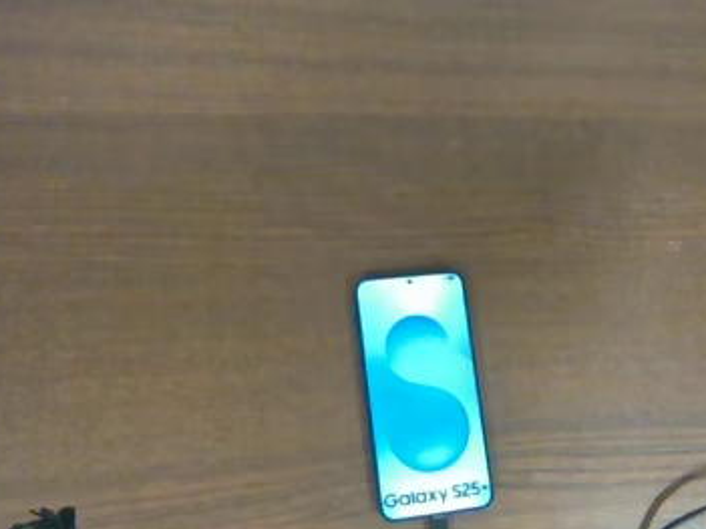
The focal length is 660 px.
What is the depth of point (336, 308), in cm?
43.9
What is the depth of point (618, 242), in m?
0.484
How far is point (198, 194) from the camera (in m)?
0.435
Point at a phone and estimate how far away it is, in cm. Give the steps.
Pixel: (429, 451)
Endpoints: (408, 275), (438, 513)
Span in the image = sqrt((438 - 408)^2 + (513 - 275)^2) = 240 px
Real span: about 15.7 cm
Distance from the camera = focal length * real span / span in the image = 660 * 15.7 / 240 = 43.2 cm
